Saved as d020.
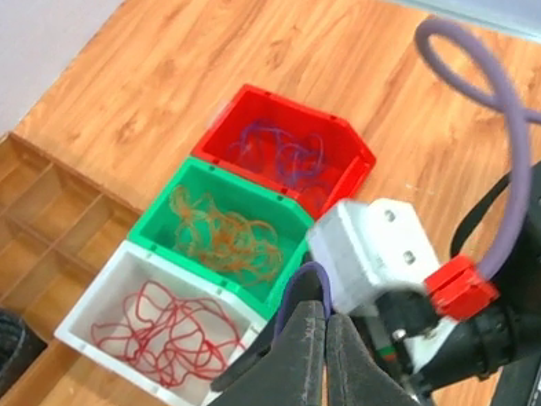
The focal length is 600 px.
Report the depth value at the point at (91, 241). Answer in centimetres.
~73.6 centimeters

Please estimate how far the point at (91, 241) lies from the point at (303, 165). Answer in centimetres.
~27.3 centimeters

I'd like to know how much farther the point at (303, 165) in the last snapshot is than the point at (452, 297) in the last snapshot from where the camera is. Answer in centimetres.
~53.4 centimeters

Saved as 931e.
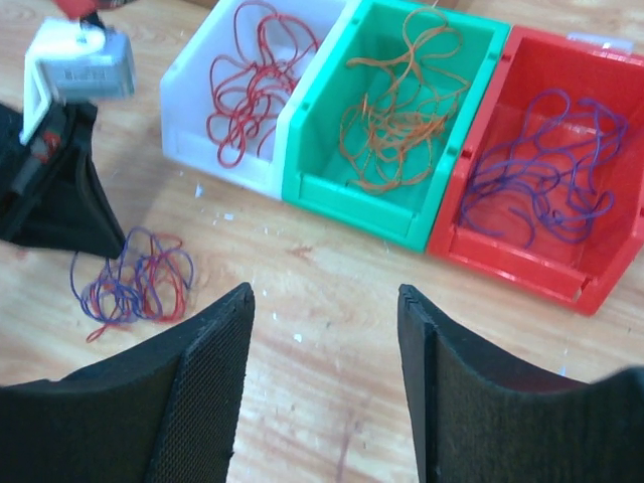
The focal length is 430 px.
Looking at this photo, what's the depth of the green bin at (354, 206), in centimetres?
~32.5 centimeters

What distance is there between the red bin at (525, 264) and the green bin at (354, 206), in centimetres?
~12.7 centimeters

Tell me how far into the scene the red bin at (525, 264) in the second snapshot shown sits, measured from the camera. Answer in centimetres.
~28.7 centimeters

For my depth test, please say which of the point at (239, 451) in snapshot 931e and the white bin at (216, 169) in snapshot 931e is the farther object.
the white bin at (216, 169) in snapshot 931e

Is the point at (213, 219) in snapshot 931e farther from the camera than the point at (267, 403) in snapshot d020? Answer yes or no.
yes

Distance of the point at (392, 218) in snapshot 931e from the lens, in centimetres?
~31.6 centimeters

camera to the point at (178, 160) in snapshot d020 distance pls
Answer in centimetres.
~79.3 centimeters

